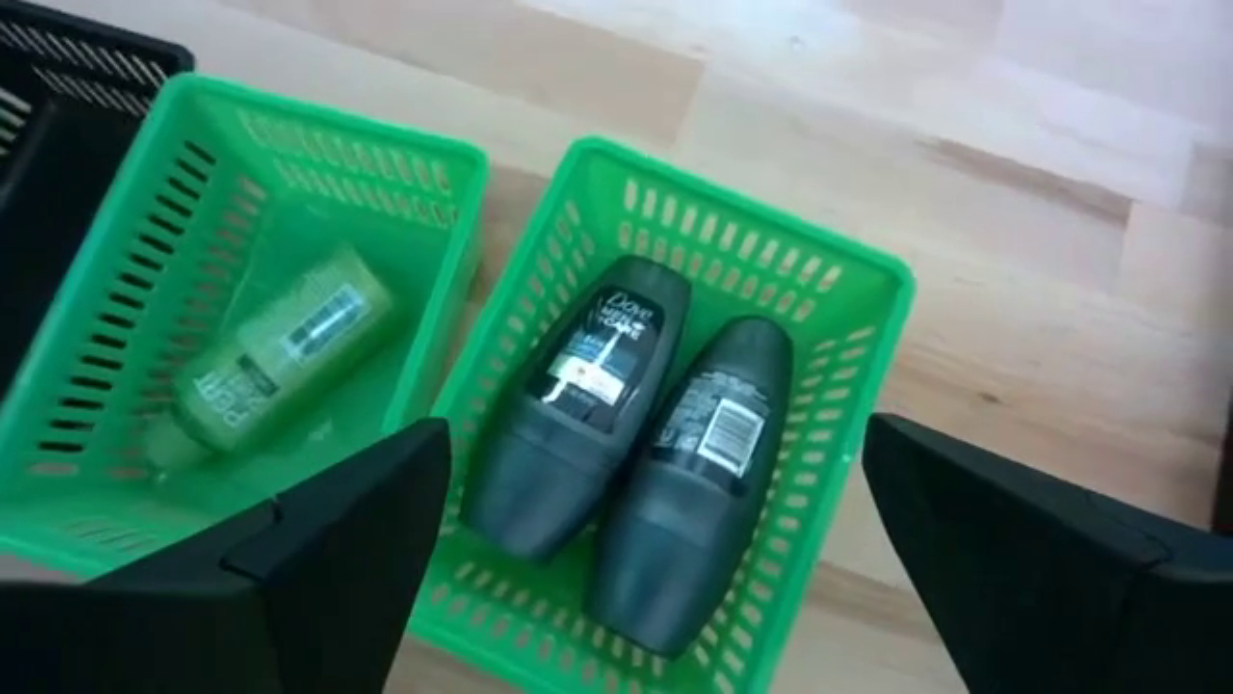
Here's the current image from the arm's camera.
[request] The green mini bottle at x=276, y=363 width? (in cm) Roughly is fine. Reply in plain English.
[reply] The green mini bottle at x=276, y=363 is approximately 3 cm in width.
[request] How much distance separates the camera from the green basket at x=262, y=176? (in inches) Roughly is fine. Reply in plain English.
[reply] Measured from the camera, the green basket at x=262, y=176 is 10 in away.
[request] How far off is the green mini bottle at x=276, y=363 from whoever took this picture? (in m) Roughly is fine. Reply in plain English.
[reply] The distance between the lens and the green mini bottle at x=276, y=363 is 0.21 m.
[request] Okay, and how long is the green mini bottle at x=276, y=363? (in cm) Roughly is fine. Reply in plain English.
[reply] End to end, the green mini bottle at x=276, y=363 spans about 10 cm.
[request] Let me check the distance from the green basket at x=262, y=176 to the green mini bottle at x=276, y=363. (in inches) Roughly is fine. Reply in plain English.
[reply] The segment joining the green basket at x=262, y=176 and the green mini bottle at x=276, y=363 has a length of 3 in.
